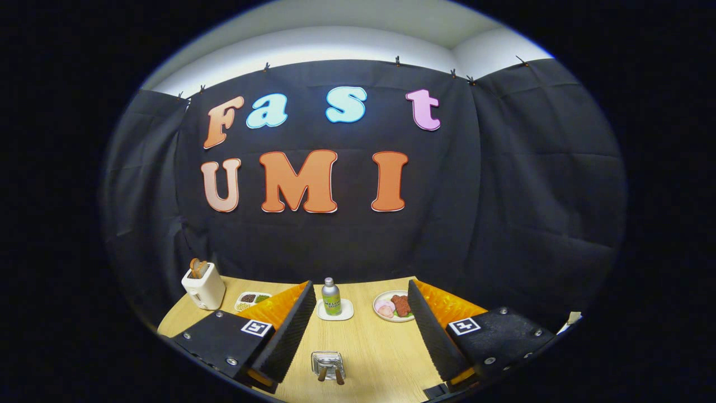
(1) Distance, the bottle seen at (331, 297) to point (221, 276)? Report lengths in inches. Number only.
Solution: 27.5
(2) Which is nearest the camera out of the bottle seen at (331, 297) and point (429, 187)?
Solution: bottle seen at (331, 297)
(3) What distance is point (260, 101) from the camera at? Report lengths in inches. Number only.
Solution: 26.0
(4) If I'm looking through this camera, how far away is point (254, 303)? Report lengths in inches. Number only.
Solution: 21.6
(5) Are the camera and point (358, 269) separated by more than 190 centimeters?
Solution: no
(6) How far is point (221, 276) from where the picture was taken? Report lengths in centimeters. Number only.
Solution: 70.8
